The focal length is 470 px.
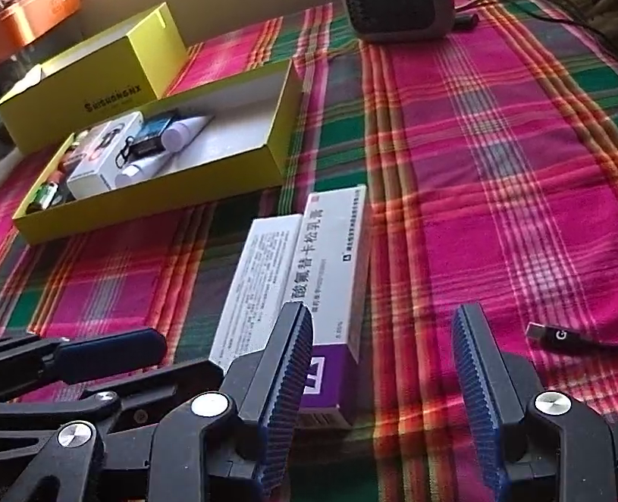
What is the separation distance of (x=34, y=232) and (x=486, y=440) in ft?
1.412

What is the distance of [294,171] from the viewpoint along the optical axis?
0.336 meters

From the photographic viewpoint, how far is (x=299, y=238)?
25.1cm

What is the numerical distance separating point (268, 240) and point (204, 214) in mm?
95

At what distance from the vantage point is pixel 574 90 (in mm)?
293

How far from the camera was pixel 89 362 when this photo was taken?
189 millimetres

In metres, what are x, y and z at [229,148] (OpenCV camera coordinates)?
(-0.069, -0.085, 0.387)

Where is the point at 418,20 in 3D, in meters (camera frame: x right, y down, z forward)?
(0.100, -0.221, 0.402)

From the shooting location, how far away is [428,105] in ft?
1.110

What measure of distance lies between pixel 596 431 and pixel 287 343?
0.224 ft

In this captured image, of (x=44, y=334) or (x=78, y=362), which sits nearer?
(x=78, y=362)

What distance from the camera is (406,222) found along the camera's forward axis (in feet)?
0.858

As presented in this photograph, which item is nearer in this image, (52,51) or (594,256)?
(594,256)

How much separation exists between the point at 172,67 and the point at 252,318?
1.588ft

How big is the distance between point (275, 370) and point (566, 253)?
0.175m

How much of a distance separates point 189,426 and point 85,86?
576 millimetres

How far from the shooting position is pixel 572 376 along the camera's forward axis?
0.547ft

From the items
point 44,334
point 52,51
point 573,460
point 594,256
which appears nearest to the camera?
point 573,460

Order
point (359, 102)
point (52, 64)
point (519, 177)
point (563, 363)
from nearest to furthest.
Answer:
point (563, 363), point (519, 177), point (359, 102), point (52, 64)

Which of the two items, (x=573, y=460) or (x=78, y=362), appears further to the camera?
(x=78, y=362)

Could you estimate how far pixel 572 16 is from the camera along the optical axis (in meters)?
0.384

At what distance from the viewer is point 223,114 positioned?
441 mm

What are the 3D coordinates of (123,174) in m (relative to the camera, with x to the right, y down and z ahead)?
(-0.156, -0.059, 0.366)
